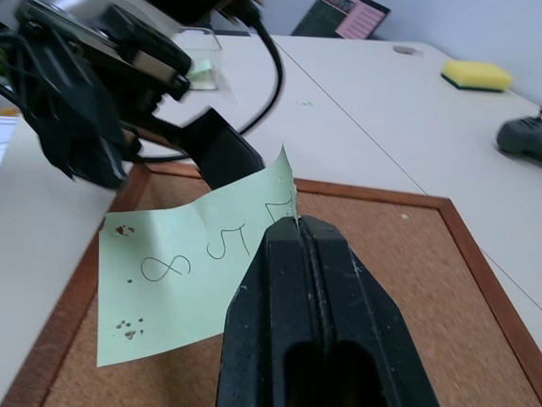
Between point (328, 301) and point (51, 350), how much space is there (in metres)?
0.18

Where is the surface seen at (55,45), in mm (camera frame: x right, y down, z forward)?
(-70, -51, 116)

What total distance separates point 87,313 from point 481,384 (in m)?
0.22

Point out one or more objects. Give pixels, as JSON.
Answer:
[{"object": "note", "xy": [188, 270]}]

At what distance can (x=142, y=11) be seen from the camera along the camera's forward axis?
0.531ft

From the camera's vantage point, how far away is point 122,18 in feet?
0.50

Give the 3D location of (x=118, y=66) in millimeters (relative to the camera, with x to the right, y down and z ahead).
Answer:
(-63, -56, 148)

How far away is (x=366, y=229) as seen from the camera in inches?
11.66

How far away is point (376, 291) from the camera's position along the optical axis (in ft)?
0.23

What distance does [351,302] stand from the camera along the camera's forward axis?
0.207 ft

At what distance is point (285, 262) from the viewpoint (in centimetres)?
7.0

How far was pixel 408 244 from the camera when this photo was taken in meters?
0.29

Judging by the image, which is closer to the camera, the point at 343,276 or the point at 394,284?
the point at 343,276

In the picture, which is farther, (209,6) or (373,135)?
(373,135)

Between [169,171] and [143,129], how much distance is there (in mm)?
136

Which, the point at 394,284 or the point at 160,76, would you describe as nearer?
the point at 160,76

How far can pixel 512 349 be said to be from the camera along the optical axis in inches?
9.18

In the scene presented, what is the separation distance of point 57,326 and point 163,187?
13.3 centimetres
